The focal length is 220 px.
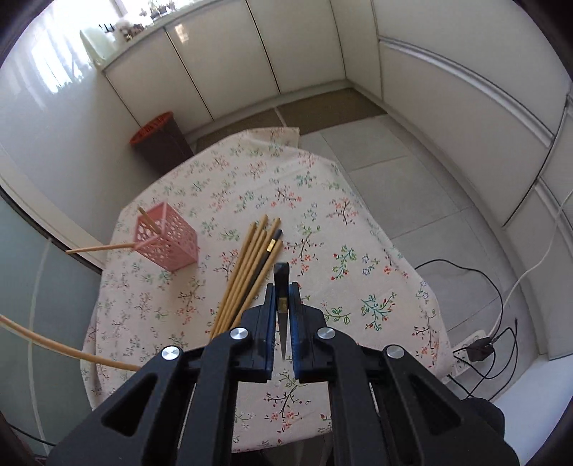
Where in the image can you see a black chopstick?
(282, 272)

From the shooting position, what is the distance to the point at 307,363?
65mm

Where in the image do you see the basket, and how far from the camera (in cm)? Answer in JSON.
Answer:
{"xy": [168, 243], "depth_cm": 30.4}

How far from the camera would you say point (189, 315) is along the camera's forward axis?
31.3cm

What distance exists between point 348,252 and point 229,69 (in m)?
1.08

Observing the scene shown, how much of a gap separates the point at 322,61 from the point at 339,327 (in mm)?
1242

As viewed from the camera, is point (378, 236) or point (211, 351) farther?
point (378, 236)

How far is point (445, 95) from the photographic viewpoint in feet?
1.33

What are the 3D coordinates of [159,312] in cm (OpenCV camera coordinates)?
(-21.8, 13.3, 33.0)

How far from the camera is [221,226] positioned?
1.282ft

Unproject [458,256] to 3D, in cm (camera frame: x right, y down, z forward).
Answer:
(48.4, 5.4, 46.7)

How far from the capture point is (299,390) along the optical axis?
0.22 metres

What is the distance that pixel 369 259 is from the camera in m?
0.28

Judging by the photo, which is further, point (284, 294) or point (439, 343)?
point (439, 343)

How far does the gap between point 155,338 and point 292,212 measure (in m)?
0.32

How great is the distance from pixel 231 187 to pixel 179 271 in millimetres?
198

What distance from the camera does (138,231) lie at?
1.027ft

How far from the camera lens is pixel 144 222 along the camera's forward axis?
1.078ft

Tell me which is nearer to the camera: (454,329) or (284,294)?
(284,294)
